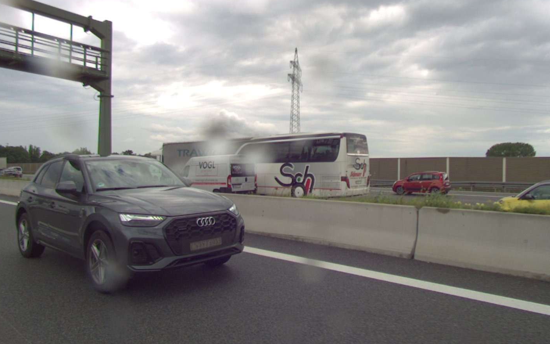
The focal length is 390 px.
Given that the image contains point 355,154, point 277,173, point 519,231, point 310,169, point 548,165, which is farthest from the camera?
point 548,165

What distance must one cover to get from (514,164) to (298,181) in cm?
2579

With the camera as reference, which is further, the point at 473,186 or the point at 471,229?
the point at 473,186

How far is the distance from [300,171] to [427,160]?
24428 millimetres

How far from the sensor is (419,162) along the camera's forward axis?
134 feet

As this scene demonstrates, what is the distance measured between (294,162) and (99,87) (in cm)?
1027

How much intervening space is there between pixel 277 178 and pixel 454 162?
2464 cm

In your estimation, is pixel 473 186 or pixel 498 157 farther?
pixel 498 157

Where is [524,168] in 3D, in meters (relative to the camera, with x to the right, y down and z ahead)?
(22.88, -0.31, 35.19)

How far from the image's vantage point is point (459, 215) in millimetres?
5756

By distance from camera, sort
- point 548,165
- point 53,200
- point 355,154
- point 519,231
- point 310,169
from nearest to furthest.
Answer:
point 519,231, point 53,200, point 355,154, point 310,169, point 548,165

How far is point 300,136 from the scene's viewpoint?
2091cm

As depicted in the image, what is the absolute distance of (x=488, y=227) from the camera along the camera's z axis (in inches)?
217

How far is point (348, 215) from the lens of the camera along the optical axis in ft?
23.1

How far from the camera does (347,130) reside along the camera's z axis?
1896 centimetres

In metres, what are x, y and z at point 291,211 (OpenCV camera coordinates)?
(0.34, 0.79, 7.95)

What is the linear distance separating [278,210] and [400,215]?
2.73m

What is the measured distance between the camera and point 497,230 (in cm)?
541

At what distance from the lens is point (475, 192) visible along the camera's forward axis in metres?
27.8

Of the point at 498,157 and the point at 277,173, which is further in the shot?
the point at 498,157

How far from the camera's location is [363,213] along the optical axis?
22.5 ft

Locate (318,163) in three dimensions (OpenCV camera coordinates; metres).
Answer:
(2.25, -0.44, 19.82)

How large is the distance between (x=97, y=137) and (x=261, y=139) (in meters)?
8.67
